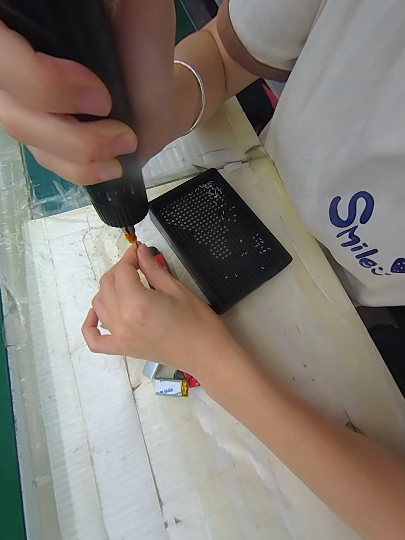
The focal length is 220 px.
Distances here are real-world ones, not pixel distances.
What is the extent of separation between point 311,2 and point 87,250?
286 millimetres

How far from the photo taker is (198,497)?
18.2 centimetres

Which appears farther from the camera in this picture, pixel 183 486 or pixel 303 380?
pixel 303 380

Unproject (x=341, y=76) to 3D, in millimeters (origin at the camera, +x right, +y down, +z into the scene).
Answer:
(105, -147, 168)

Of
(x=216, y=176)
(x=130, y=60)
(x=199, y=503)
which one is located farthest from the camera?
(x=216, y=176)

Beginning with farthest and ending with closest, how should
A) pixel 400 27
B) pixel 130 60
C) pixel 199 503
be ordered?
1. pixel 199 503
2. pixel 400 27
3. pixel 130 60

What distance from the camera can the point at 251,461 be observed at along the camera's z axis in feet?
0.633

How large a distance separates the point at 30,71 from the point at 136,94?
0.050 meters

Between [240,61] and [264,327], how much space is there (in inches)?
10.97

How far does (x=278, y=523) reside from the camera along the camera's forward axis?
0.182 metres

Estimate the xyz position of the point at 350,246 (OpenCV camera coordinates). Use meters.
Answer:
(0.128, -0.020, 0.192)

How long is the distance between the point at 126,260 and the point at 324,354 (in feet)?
0.692

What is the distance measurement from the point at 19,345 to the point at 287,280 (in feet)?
0.910

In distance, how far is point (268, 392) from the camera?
0.149m

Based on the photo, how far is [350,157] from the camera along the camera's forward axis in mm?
169

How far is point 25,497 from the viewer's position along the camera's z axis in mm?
176

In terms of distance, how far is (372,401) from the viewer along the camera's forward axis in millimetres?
213

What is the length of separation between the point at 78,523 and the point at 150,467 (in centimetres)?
6.2

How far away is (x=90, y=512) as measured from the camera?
6.85 inches

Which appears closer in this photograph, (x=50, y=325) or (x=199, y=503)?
(x=199, y=503)

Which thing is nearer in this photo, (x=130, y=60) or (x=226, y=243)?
(x=130, y=60)

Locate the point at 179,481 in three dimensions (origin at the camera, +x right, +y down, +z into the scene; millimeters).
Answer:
(-19, 177, 185)

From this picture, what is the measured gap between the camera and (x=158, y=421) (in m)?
0.197
